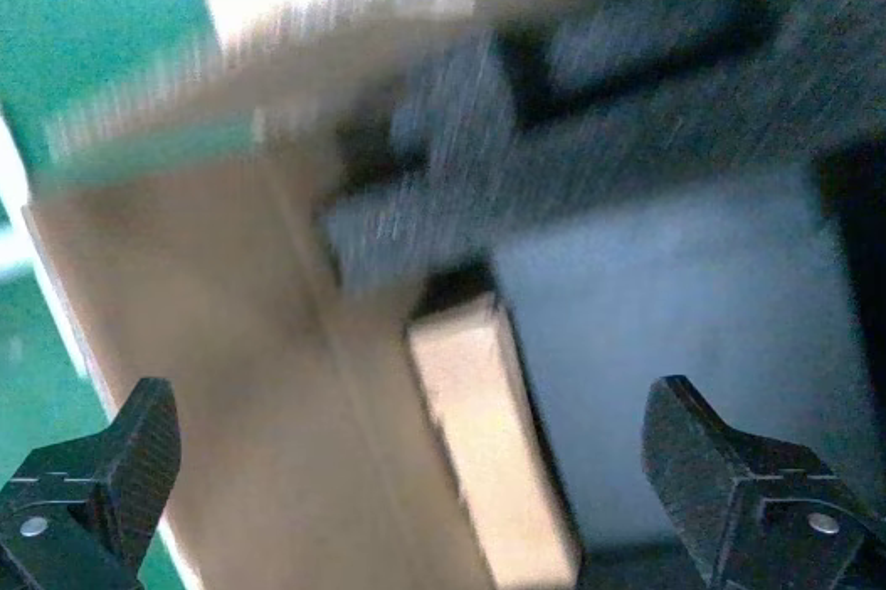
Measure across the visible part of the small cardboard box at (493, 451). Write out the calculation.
True span: about 5.3 cm
Edges: (451, 465), (538, 438)
Span in pixels = sqrt((538 - 451)^2 + (465 - 438)^2) = 91 px
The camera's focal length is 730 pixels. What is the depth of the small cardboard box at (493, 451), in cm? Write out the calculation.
Depth = focal length * true span / span in pixels = 730 * 5.3 / 91 = 42.5 cm
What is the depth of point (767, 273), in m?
0.366
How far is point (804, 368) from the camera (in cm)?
37.2
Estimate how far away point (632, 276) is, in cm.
39.1
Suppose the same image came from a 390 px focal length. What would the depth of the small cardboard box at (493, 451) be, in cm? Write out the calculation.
Depth = focal length * true span / span in pixels = 390 * 5.3 / 91 = 22.7 cm
